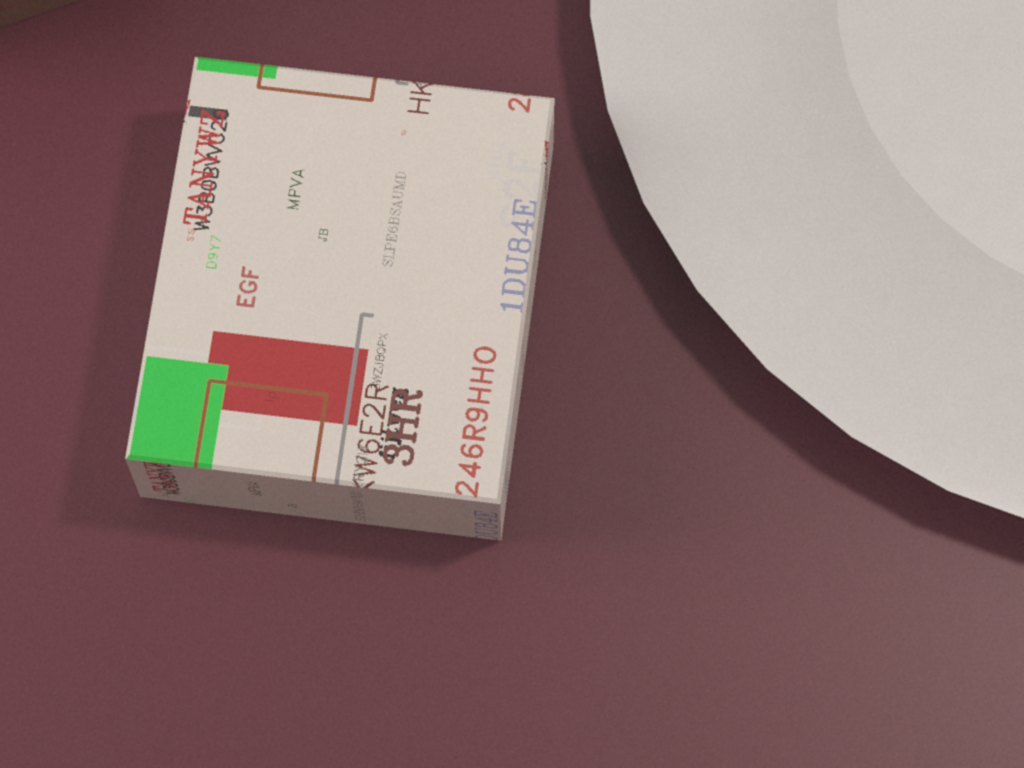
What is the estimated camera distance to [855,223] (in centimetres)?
66.5

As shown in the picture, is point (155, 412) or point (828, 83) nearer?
point (155, 412)

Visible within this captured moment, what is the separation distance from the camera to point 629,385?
66.3 cm

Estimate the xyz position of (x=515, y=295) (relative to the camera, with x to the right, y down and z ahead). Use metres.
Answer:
(0.001, -0.018, 0.639)

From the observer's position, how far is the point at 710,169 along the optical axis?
0.66 meters

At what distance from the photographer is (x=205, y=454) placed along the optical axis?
0.63 m

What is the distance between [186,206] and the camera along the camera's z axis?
646 mm

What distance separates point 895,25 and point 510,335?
11.9 centimetres

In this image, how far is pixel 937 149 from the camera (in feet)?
2.22

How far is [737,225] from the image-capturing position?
0.66 metres

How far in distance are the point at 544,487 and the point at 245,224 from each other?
0.08m

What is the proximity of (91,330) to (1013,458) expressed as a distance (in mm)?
195

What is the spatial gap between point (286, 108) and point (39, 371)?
3.03 inches

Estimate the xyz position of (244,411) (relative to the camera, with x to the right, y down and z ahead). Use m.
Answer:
(-0.054, 0.006, 0.631)

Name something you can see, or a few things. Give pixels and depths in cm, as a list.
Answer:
- box (344,299): 63.9 cm

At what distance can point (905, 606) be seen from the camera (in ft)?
2.12

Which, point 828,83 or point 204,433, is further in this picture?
point 828,83
